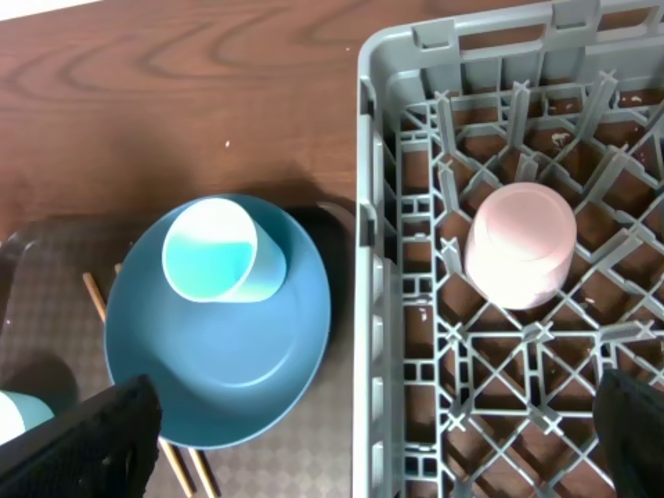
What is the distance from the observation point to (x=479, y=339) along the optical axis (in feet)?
1.091

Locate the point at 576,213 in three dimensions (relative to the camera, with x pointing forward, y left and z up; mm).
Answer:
(327, -186, 27)

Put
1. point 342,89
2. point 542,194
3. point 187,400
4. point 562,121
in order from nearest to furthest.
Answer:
point 542,194, point 562,121, point 187,400, point 342,89

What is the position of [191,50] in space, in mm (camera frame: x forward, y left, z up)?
(511, 155, 222)

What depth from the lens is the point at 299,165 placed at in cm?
43.2

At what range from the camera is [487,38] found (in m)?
0.323

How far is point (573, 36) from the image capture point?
1.000 ft

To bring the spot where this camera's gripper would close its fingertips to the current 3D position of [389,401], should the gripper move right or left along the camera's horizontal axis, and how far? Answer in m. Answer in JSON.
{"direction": "right", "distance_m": 0.033}

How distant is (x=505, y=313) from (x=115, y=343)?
1.049 feet

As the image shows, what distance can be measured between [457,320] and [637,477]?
0.269 meters

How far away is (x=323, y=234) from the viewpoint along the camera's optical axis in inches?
15.77

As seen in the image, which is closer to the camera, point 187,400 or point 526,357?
point 526,357

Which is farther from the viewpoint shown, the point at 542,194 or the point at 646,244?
the point at 646,244

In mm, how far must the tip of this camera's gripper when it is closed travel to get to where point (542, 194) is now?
203

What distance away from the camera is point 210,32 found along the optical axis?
0.509 m

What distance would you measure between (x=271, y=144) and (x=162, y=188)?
0.125m

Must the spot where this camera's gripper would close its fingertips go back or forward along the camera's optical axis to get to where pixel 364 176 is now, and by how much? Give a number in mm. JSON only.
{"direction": "forward", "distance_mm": 202}

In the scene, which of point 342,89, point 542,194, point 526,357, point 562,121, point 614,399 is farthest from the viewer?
point 342,89

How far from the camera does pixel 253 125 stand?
0.460 m

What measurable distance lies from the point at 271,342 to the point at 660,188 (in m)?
0.328

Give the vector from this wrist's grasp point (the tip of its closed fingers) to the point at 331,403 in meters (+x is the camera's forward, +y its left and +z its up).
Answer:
(0.268, 0.007, -0.090)

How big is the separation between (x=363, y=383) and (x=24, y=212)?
0.464m

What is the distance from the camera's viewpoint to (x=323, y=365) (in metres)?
0.373

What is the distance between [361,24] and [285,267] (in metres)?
0.260

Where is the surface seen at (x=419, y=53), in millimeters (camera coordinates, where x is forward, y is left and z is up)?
(333, -67, 148)

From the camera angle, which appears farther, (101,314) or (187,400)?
(101,314)

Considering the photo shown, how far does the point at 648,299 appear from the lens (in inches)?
11.43
